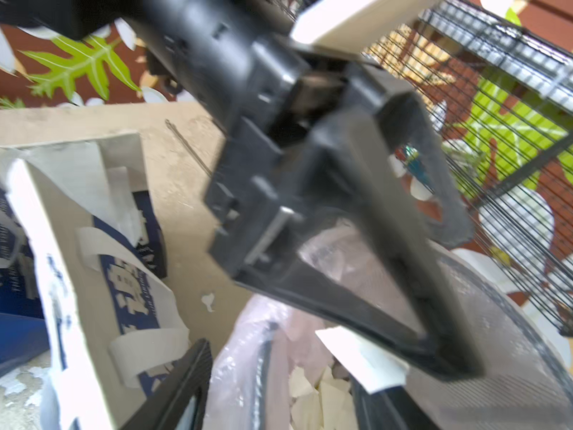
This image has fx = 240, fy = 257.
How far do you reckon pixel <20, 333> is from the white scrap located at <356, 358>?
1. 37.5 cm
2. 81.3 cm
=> 1. 37.5 cm
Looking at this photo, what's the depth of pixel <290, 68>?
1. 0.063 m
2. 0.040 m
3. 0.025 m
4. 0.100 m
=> 1. 0.063 m
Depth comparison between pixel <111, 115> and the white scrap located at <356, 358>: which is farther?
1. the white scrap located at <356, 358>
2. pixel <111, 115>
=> 2. pixel <111, 115>
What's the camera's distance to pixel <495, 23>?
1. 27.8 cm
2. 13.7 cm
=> 1. 27.8 cm
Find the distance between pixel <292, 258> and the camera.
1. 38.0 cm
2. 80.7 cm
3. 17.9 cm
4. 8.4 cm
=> 4. 8.4 cm
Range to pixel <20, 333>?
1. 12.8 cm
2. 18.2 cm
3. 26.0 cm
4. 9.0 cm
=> 3. 26.0 cm
